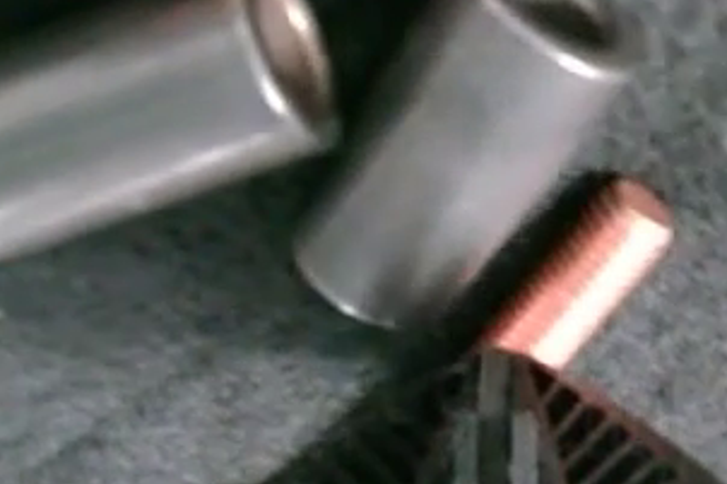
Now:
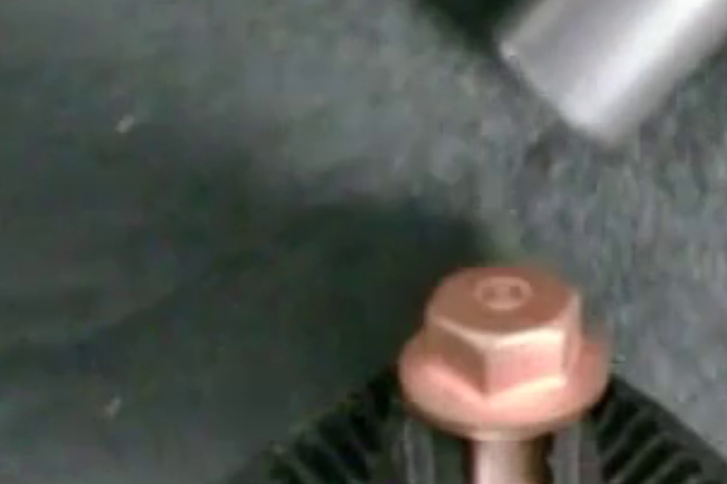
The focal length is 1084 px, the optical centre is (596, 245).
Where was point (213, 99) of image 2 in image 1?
[37, 341]
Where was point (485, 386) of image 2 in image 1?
out of view
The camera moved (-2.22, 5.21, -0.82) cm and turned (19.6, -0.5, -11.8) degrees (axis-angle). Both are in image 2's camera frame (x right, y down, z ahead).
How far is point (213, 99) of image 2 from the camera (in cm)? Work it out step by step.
In image 1: (37, 341)
Lens distortion: small
Without the rotation = (37, 341) rotated by (-19.6, 0.5, 11.8) degrees = (-40, 608)
Disparity in y = 608 - 99 = 509 px
Pixels from centre = 608 - 245 = 363 px
Depth = (focal length · move down - pixels from centre · move ahead) / disparity = (1084 · 5.21 - 363 · (-0.82)) / 509 = (5647.64 - (-297.66)) / 509 = 5945.3 / 509 = 11.7 cm
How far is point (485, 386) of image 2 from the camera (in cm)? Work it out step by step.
In image 1: out of view, so can't triangulate
Depth ≈ 11.0 cm
